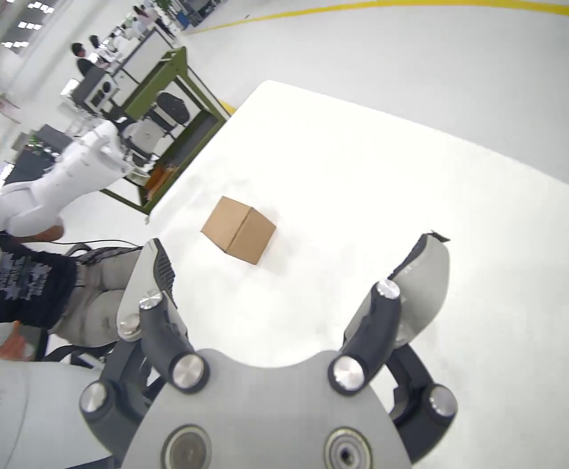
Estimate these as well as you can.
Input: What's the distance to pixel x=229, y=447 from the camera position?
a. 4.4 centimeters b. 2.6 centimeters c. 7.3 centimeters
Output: a
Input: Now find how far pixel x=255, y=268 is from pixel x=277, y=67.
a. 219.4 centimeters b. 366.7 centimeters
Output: a
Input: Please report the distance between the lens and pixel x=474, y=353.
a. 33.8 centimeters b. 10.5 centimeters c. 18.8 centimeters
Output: c
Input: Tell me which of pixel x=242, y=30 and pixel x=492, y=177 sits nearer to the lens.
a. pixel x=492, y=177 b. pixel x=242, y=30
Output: a
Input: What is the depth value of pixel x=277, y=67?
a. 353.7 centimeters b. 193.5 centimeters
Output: b
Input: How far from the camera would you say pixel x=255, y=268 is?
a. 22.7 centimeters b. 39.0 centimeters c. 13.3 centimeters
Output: b
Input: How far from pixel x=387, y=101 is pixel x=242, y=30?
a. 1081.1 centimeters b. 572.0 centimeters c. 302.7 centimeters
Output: c
